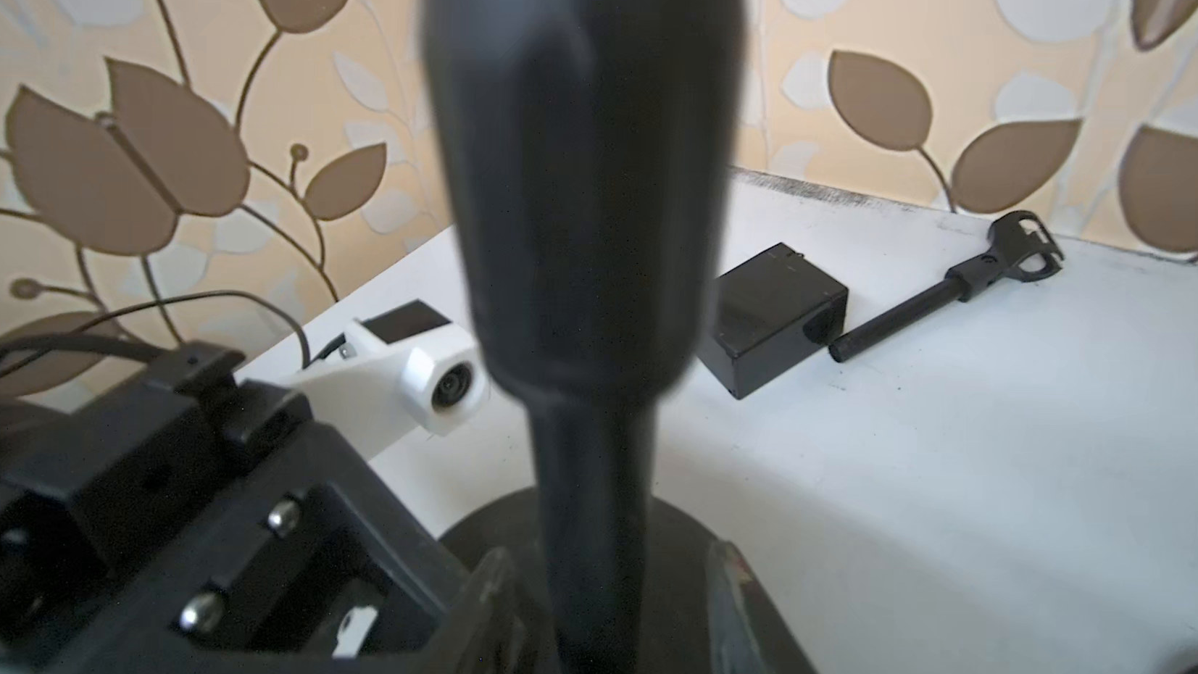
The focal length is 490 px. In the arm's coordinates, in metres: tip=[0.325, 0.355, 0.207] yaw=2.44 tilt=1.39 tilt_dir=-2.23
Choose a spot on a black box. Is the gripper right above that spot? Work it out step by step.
Black box: at (783, 303)
Where the gripper would land: (606, 576)
Gap right in the image ≈ 0.100 m
Gap up in the image ≈ 0.235 m
Image right, in the arm's axes = (cos(yaw), sin(yaw)) = (cos(2.44), sin(2.44)) = (-0.764, 0.645)
Image up, in the arm's axes = (-sin(yaw), cos(yaw)) = (-0.645, -0.764)
Move = gap right × image right + gap up × image up = 0.100 × (-0.764, 0.645) + 0.235 × (-0.645, -0.764) = (-0.228, -0.115) m
New position = tip + move = (0.325, 0.355) + (-0.228, -0.115) = (0.097, 0.240) m
Distance to move = √((-0.228)² + (-0.115)²) = 0.255 m
Lined up (within 0.02 m)? 0.255 ≥ 0.02, so no
